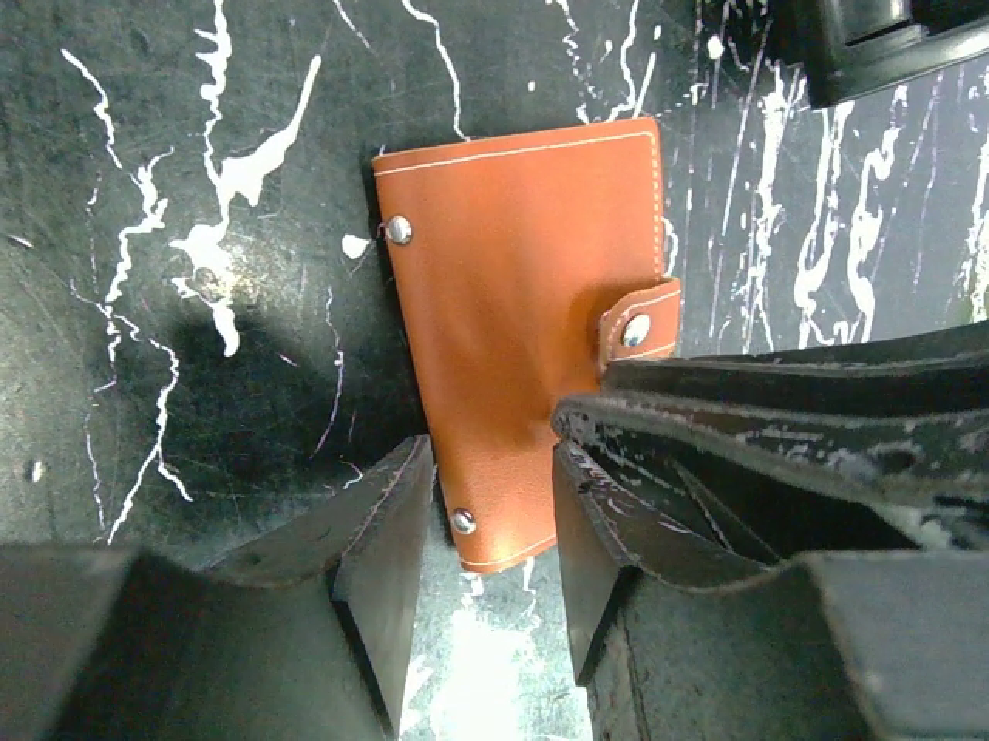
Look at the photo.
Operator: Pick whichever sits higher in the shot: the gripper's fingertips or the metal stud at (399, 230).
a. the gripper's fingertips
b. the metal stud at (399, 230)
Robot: b. the metal stud at (399, 230)
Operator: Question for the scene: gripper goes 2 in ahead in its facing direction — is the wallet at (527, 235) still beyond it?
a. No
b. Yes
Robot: a. No
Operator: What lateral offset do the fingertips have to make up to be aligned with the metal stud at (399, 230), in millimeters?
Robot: Left 20 mm
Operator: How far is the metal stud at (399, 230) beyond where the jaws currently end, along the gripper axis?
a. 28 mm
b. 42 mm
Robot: a. 28 mm
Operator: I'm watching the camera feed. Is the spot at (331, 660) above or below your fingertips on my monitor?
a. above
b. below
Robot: b. below
